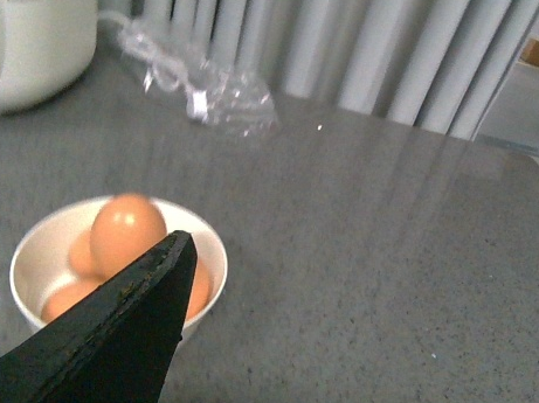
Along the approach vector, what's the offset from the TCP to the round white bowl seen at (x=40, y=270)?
129 millimetres

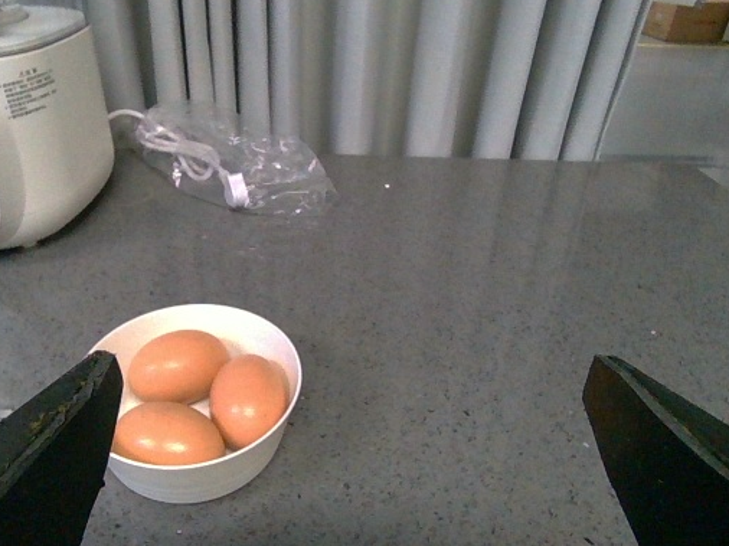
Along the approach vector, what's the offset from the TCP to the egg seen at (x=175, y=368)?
166 millimetres

